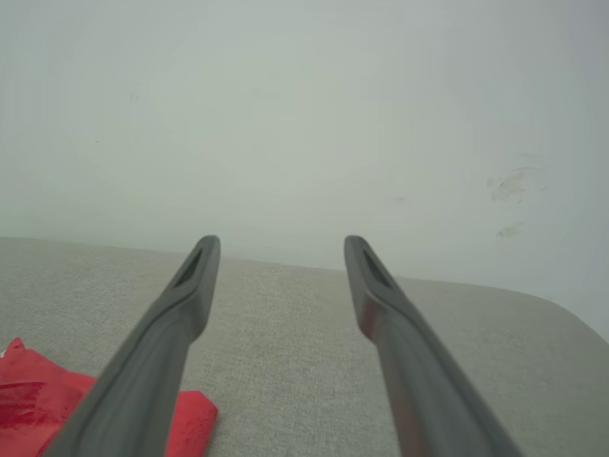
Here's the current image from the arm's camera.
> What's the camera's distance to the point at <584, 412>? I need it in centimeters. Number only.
28.2
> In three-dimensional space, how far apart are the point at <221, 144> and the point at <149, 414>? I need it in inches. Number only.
24.7
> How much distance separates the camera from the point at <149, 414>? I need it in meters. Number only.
0.056
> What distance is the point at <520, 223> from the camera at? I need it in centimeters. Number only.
62.8
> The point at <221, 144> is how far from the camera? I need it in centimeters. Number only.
63.2
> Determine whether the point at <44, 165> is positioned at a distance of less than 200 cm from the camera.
Yes.
